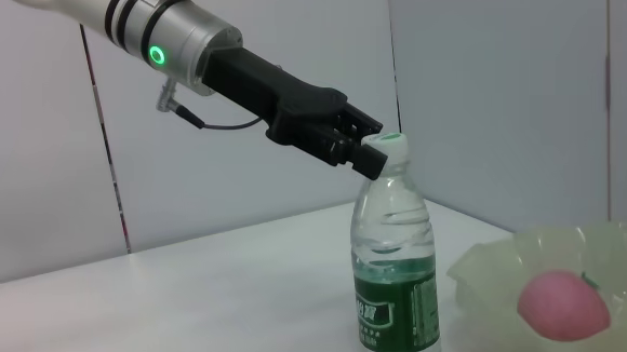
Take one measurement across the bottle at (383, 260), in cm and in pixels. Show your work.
Actual size ~ 5.7 cm
Opposite edges: (353, 262), (434, 257)
Size in pixels = sqrt((434 - 353)**2 + (262 - 257)**2) = 81 px
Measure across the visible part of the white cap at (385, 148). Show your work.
Actual size ~ 2.2 cm
Opposite edges: (384, 134), (388, 166)
Size in pixels = sqrt((388 - 384)**2 + (166 - 134)**2) = 32 px
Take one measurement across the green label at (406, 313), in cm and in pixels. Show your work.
Actual size ~ 5.6 cm
Opposite edges: (358, 317), (437, 311)
Size in pixels = sqrt((437 - 358)**2 + (317 - 311)**2) = 79 px
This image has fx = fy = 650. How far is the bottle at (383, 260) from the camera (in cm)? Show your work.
Depth = focal length * actual size / size in pixels = 650 * 5.7 / 81 = 45.7 cm
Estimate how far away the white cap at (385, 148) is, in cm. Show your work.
Depth = focal length * actual size / size in pixels = 650 * 2.2 / 32 = 44.7 cm
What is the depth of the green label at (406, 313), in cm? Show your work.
Depth = focal length * actual size / size in pixels = 650 * 5.6 / 79 = 46.1 cm
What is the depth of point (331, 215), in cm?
91.1
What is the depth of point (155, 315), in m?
0.645
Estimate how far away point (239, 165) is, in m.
0.882
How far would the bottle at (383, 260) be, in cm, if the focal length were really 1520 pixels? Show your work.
Depth = focal length * actual size / size in pixels = 1520 * 5.7 / 81 = 107.0 cm
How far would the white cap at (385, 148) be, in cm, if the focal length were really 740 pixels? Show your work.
Depth = focal length * actual size / size in pixels = 740 * 2.2 / 32 = 50.9 cm
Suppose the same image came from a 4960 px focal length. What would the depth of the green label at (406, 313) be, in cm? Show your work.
Depth = focal length * actual size / size in pixels = 4960 * 5.6 / 79 = 351.6 cm
